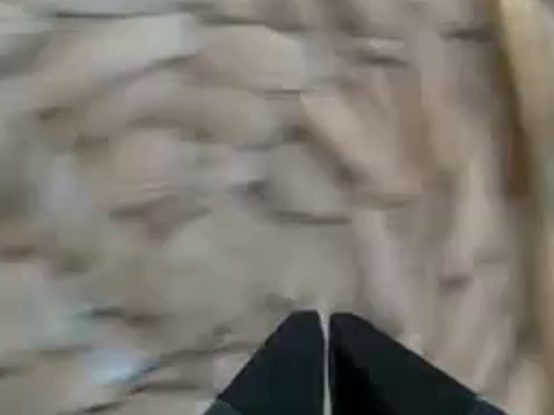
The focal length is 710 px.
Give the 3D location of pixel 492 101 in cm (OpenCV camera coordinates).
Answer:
(4.7, -2.3, 15.6)

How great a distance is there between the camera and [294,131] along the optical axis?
0.437ft

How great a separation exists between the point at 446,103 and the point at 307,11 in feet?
0.125

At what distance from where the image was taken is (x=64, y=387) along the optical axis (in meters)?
0.115

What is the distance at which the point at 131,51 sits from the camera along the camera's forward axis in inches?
4.59

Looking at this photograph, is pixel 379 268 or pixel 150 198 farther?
pixel 379 268

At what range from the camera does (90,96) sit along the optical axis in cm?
11.5

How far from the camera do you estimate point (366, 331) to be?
96mm

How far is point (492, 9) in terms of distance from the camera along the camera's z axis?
0.498 feet

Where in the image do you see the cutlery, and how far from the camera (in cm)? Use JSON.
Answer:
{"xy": [526, 155], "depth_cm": 16.3}

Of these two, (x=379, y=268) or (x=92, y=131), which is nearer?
(x=92, y=131)

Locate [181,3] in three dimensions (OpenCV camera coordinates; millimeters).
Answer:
(-16, -34, 120)

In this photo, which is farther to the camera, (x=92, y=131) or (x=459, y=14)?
(x=459, y=14)

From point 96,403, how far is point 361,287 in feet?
0.190

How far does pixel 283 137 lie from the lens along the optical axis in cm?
13.2

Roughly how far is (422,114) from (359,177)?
2.0 cm

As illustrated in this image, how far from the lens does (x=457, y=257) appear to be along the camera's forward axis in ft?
0.515
